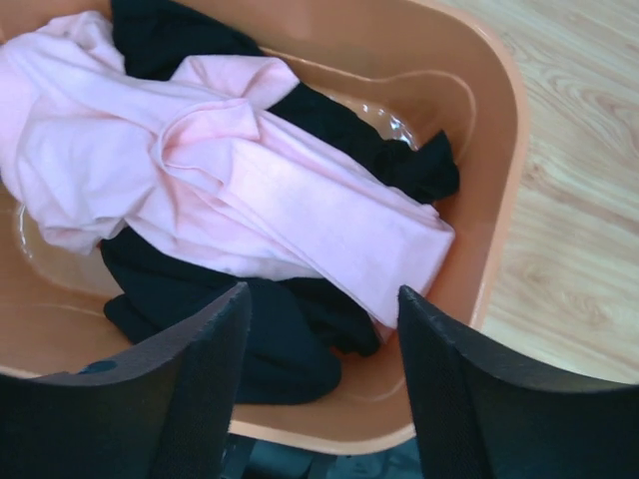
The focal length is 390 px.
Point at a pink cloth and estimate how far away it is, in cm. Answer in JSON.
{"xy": [183, 160], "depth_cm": 25.1}
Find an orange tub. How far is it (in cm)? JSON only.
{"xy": [417, 67], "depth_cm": 29.1}
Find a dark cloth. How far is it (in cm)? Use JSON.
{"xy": [303, 318], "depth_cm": 25.6}
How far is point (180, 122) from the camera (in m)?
0.250
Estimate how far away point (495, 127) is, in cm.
25.1
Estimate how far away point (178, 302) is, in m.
0.269
